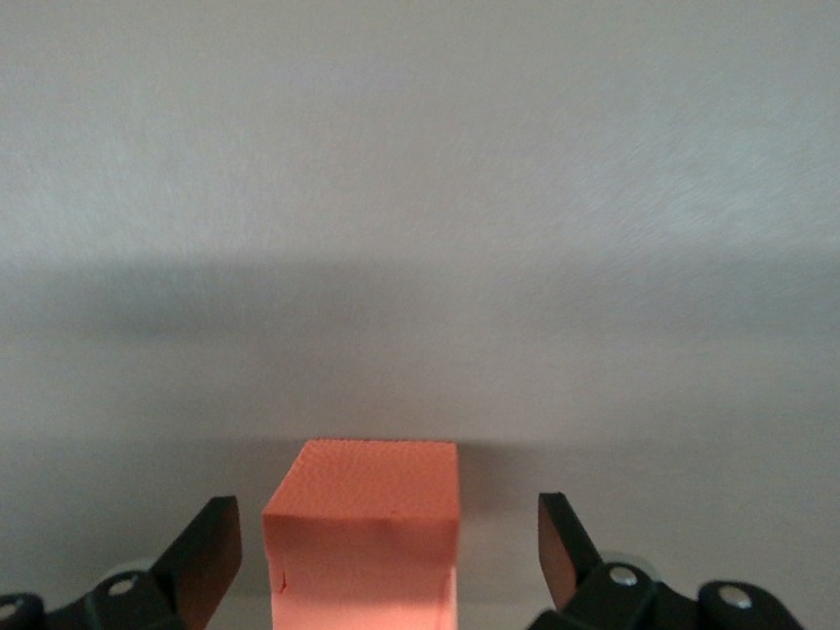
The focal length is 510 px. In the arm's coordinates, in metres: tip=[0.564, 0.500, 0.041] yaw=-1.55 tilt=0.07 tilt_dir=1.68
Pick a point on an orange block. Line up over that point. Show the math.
Orange block: at (362, 515)
Spot straight below the gripper: (389, 501)
Offset right in the picture: about -0.004 m
Offset up in the picture: about 0.010 m, after correcting for the viewing angle (in raw pixels, the point is below the landing spot)
Picture right, in the arm's axes = (cos(yaw), sin(yaw)) = (cos(-1.55), sin(-1.55)) = (0.021, -1.000)
Picture up, in the arm's axes = (-sin(yaw), cos(yaw)) = (1.000, 0.021)
Move = offset right * picture right + offset up * picture up = -0.004 * (0.021, -1.000) + 0.010 * (1.000, 0.021) = (0.010, 0.004) m
Target = tip + move = (0.564, 0.500) + (0.010, 0.004) = (0.574, 0.504) m
Length of the move = sqrt(0.010^2 + 0.004^2) = 0.011 m
Lined up already (within 0.02 m)? 0.011 < 0.02, so yes
